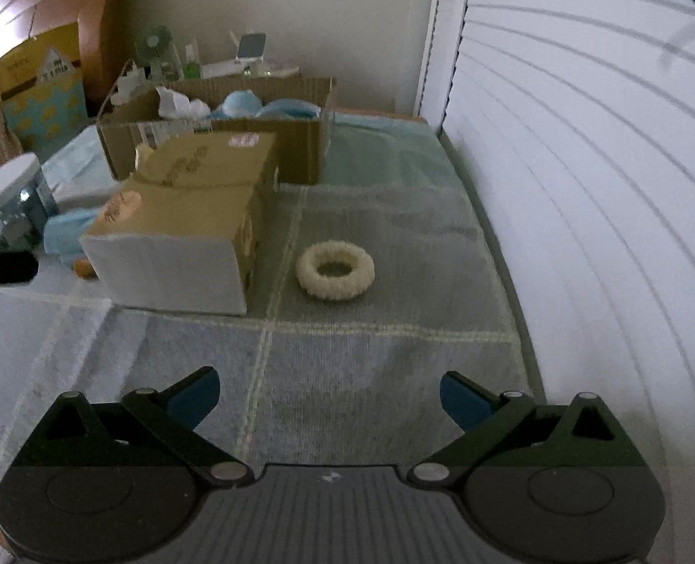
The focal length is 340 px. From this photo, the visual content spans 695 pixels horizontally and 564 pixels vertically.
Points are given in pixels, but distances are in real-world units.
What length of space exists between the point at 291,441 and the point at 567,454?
12.0 centimetres

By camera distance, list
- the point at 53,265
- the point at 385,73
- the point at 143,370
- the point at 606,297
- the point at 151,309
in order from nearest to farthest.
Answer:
the point at 606,297 → the point at 143,370 → the point at 151,309 → the point at 53,265 → the point at 385,73

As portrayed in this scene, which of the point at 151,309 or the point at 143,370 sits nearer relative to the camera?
the point at 143,370

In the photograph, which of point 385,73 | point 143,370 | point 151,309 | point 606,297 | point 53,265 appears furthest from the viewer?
point 385,73

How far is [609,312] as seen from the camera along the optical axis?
132 millimetres

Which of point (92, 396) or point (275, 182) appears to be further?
point (275, 182)

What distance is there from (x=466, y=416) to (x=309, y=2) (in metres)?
1.00

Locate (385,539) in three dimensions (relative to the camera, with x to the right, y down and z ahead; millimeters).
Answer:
(6, 35, 37)

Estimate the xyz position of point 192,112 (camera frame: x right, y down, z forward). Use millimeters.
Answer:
(-162, -182, 305)

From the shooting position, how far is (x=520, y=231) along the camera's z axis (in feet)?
0.77

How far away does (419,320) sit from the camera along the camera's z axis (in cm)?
19.7

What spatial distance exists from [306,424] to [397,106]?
96.2 centimetres

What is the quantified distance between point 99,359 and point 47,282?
109mm

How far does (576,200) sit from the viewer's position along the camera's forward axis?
165 mm

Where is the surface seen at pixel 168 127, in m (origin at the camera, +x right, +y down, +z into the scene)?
(-0.152, -0.135, 0.244)

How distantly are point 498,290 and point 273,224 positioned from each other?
168mm

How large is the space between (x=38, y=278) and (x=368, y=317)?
0.27 metres

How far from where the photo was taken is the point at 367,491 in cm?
4.8

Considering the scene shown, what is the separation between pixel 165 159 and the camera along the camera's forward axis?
0.650 feet

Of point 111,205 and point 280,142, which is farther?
point 280,142

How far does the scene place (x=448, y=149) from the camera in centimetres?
43.2

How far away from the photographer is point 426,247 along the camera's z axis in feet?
0.78

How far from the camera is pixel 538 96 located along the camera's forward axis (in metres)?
0.20
